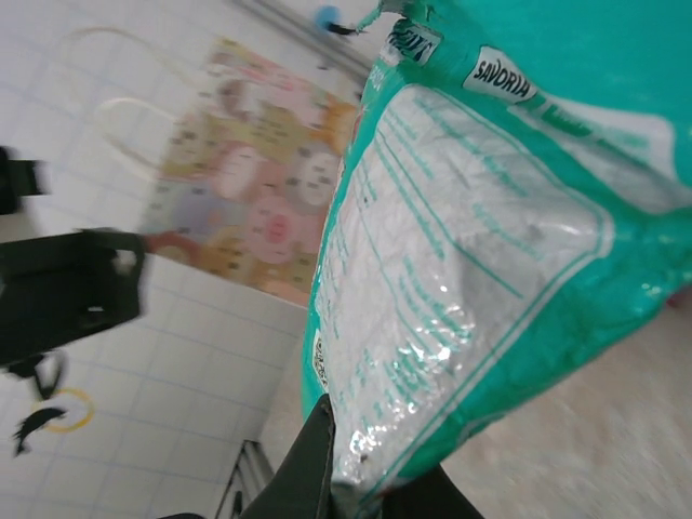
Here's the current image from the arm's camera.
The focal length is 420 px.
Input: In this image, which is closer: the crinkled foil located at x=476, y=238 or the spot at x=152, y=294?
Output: The crinkled foil located at x=476, y=238
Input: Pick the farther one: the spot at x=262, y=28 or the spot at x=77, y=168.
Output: The spot at x=262, y=28
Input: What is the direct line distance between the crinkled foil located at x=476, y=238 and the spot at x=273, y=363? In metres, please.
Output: 0.756 meters
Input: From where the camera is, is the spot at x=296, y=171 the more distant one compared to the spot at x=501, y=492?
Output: Yes
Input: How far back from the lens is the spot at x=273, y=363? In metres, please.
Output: 0.775 meters
